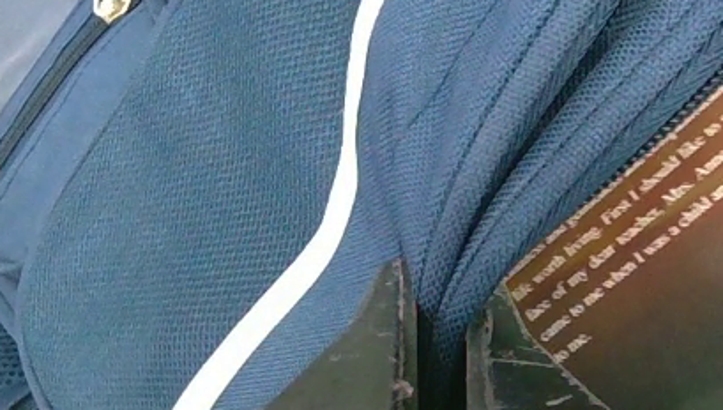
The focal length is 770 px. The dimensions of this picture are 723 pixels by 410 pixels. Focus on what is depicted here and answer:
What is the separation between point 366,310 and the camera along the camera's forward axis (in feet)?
0.378

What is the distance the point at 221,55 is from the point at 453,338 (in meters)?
0.131

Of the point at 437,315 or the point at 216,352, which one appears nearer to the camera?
the point at 437,315

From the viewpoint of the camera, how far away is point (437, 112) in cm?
13.1

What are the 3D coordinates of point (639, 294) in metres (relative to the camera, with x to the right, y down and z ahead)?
(0.064, 0.021, 0.169)

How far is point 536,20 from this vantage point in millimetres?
110

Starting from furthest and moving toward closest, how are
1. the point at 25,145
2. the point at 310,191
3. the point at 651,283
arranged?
the point at 25,145
the point at 310,191
the point at 651,283

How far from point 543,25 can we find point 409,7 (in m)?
0.042

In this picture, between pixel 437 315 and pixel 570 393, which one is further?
pixel 437 315

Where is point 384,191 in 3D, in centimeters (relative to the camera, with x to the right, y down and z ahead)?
(0.5, -0.3, 14.9)

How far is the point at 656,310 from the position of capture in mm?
166

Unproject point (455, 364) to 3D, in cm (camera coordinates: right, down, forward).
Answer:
(1.4, 2.3, 11.1)

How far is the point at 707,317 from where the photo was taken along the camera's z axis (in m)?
0.159

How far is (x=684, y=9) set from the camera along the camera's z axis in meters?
0.108

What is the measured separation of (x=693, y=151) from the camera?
0.167 metres

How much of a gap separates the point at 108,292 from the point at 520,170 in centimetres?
16.6

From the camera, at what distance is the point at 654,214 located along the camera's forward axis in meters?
0.171

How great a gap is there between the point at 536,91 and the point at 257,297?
4.89 inches

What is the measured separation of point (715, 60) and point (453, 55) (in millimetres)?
44

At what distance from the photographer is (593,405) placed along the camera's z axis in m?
0.084

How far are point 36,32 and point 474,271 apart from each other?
26.0 cm

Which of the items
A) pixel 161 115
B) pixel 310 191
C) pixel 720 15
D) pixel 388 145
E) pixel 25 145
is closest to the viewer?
pixel 720 15

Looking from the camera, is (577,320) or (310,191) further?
(310,191)
